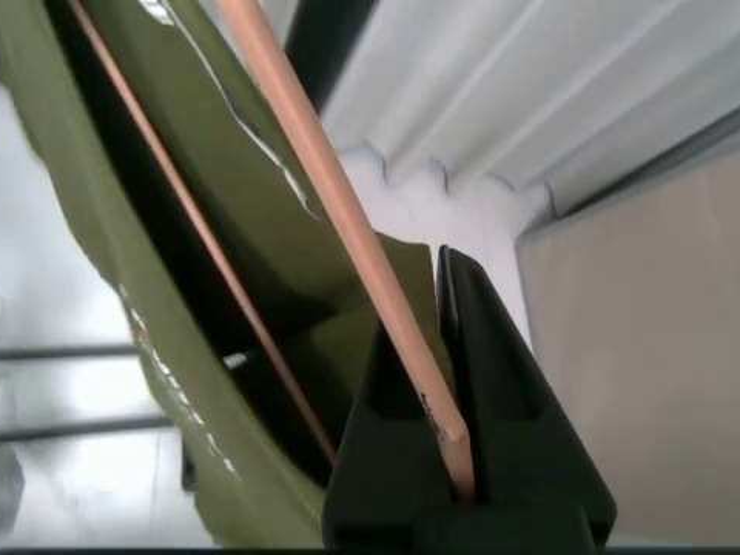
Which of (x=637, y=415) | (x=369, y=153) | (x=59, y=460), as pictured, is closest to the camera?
(x=59, y=460)

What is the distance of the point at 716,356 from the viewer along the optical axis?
0.97 m

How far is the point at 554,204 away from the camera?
1606 millimetres

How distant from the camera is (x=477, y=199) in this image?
151.8 cm

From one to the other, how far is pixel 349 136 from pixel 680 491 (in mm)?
1119

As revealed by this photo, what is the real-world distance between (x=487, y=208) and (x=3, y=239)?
121.0 centimetres

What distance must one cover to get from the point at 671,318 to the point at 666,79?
1.725 feet

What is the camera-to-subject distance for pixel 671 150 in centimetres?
123.1

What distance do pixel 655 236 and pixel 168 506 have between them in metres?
1.18

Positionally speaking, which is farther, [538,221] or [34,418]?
[538,221]

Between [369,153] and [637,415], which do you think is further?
[369,153]

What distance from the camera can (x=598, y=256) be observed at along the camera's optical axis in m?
1.25

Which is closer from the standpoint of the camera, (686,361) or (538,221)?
(686,361)

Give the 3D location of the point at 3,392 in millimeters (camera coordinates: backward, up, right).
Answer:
(-919, -208, -663)

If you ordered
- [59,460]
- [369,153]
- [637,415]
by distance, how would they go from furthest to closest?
[369,153] > [637,415] > [59,460]

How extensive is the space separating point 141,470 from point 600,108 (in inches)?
50.26

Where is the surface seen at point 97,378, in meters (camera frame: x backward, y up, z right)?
(-0.979, -0.196, -0.526)

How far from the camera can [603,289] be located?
1229mm

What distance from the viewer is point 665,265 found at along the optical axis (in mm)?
1085

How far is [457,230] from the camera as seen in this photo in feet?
4.75

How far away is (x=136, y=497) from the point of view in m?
0.95

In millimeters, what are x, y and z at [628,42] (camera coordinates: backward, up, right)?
(-935, 456, 500)

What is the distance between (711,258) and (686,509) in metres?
0.53
